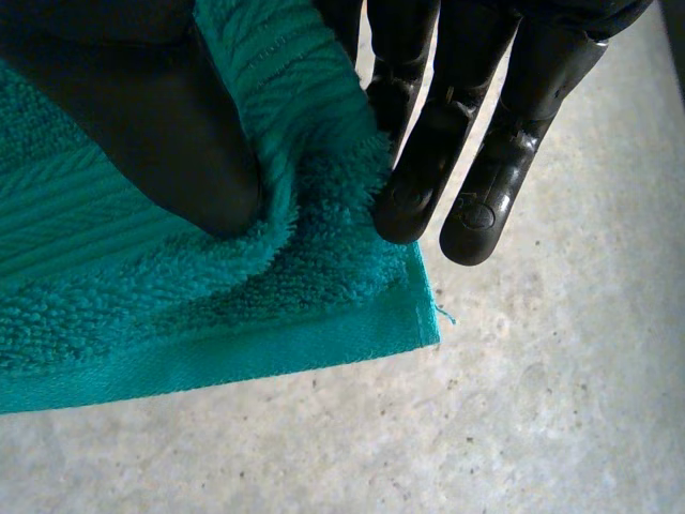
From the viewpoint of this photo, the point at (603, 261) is 89.4 cm away.
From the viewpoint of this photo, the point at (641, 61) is 101.4 cm away.
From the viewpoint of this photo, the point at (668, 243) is 101.9 cm away.
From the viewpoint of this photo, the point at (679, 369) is 100.2 cm away.
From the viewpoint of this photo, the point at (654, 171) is 101.0 cm away.
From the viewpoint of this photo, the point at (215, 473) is 50.9 cm away.
